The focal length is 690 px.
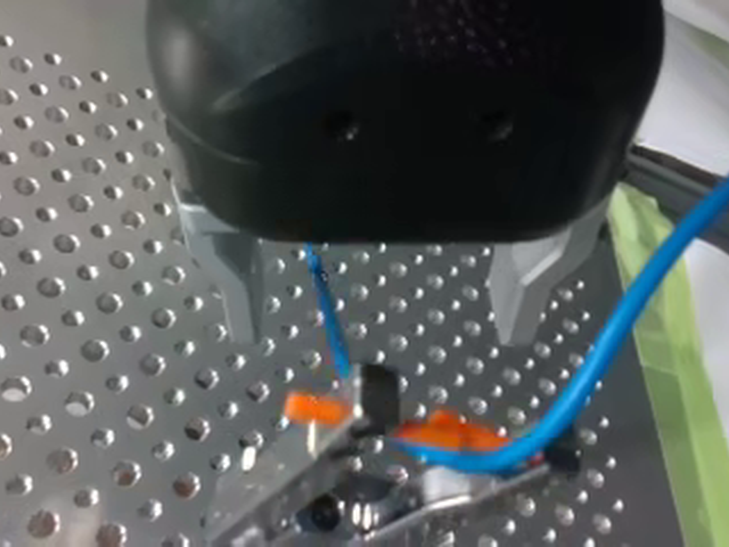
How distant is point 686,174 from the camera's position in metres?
0.510

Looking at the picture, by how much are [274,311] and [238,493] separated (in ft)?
0.570

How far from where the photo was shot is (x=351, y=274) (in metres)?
0.309

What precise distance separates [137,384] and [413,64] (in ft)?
0.635

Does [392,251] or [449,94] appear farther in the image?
[392,251]

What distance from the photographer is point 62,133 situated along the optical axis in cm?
27.8

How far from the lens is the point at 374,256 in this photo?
12.68 inches

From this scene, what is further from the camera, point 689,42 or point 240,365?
point 689,42

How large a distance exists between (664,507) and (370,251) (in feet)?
0.584

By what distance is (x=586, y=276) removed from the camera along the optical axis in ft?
1.267

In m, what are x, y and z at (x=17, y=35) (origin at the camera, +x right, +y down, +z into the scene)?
(-0.149, -0.102, 0.293)

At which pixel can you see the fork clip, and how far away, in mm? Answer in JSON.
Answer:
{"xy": [374, 415], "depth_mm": 77}

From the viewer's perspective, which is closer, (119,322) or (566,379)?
(119,322)

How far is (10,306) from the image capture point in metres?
0.236

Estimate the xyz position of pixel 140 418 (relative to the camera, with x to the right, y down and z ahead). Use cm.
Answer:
(-7.7, 5.0, 23.3)

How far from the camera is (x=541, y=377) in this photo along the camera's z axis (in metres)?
0.330

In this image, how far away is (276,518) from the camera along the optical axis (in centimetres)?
10.8

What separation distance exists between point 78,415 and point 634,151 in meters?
0.406
